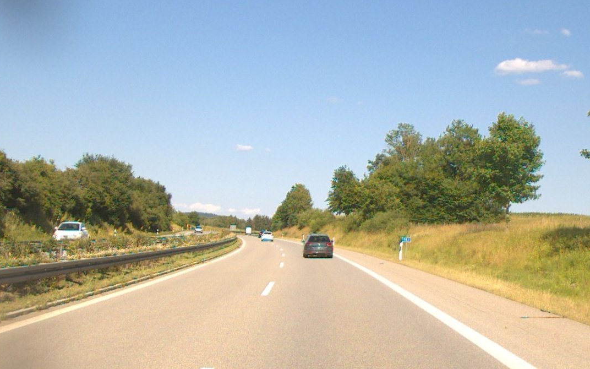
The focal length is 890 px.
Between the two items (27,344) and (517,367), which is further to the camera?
(27,344)

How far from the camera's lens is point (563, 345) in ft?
40.5

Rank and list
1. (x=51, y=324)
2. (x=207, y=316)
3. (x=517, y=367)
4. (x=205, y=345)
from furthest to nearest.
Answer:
1. (x=207, y=316)
2. (x=51, y=324)
3. (x=205, y=345)
4. (x=517, y=367)

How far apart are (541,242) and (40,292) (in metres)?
27.3

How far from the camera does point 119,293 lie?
23763 mm

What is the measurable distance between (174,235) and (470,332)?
3686 centimetres

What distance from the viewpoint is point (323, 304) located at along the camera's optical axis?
19.4m

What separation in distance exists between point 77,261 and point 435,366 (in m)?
15.8

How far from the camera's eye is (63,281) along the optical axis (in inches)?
889

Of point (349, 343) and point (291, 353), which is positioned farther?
point (349, 343)

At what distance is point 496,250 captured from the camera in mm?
44274

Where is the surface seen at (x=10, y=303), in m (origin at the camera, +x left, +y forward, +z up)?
(5.46, 17.32, -2.18)

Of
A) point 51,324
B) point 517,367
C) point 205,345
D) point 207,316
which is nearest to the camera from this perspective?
point 517,367

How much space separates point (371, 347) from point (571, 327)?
4.42 metres

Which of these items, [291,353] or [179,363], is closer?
[179,363]

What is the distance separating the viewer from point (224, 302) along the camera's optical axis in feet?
66.0

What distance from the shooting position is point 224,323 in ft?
50.6

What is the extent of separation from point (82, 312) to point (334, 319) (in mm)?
5093

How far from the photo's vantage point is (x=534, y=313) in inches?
685

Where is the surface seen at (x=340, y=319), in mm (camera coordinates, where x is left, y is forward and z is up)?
(-844, 16324, -2370)

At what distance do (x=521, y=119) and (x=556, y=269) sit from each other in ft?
92.7

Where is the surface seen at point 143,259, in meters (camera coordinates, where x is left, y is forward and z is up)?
(5.32, 31.57, -2.51)

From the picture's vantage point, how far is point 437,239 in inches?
2529
